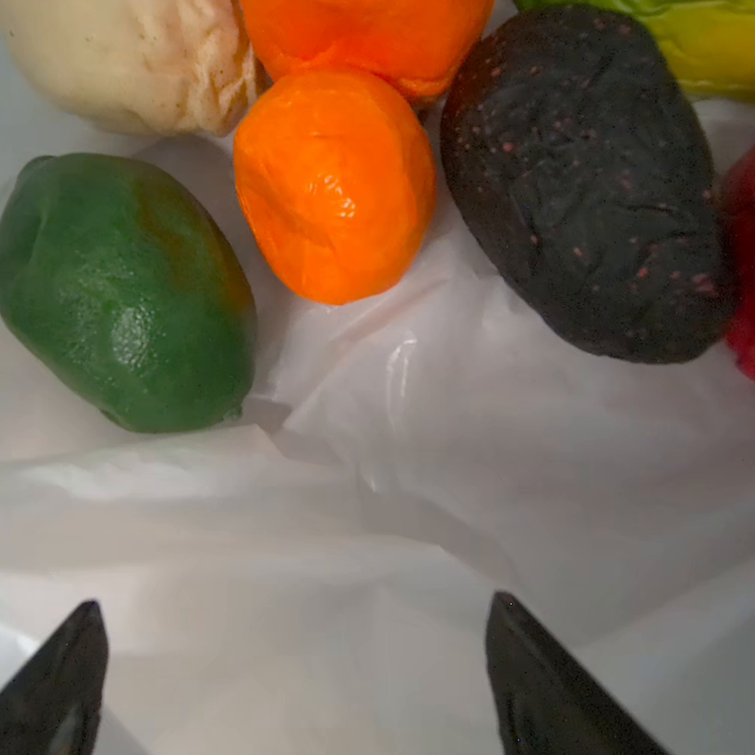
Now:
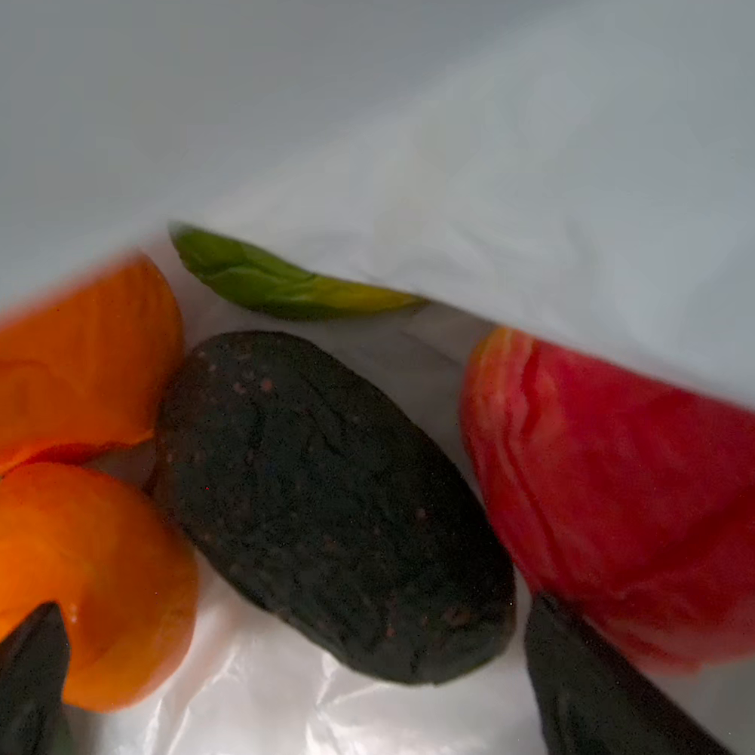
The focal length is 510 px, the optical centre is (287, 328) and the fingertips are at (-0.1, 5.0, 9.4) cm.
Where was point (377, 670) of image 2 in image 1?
[596, 312]
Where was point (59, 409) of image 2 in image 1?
out of view
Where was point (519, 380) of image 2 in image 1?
out of view
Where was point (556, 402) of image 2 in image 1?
out of view
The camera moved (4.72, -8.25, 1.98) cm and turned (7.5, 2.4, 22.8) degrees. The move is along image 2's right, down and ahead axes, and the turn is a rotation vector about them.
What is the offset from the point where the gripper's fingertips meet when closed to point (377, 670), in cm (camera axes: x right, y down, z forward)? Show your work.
Same point in image 1: (596, 312)
Lens distortion: small
With the camera's turn undone = (596, 312) rotated by (-7.5, -2.4, -22.8) degrees = (549, 266)
Disparity in y = 266 - 670 = -404 px
Pixels from centre = 266 - 328 = -62 px
Depth = (focal length * move down - pixels from centre * move ahead) / disparity = (510 * (-8.25) - (-62) * 1.98) / (-404) = (-4207.5 - (-122.76)) / (-404) = -4084.74 / (-404) = 10.1 cm
Right of the camera ~ 1.8 cm
Down from the camera ~ 6.3 cm
From the fingertips = (right, down, depth) - fingertips = (1.8, 6.3, 10.1) - (-0.1, 5.0, 9.4) = (1.9, 1.3, 0.7) cm
Between the fingers? maybe
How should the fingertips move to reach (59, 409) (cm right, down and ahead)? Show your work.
Same point in image 1: out of view, so can't triangulate
Depth ~ 11.0 cm
Right of the camera = (x - centre x) * depth / focal length = (59 - 287) * 11.0 / 510 = -4.9 cm
Down from the camera = (y - centre y) * depth / focal length = (409 - 328) * 11.0 / 510 = 1.7 cm
From the fingertips = (right, down, depth) - fingertips = (-4.9, 1.7, 11.0) - (-0.1, 5.0, 9.4) = (-4.8, -3.3, 1.6) cm
Between the fingers? no
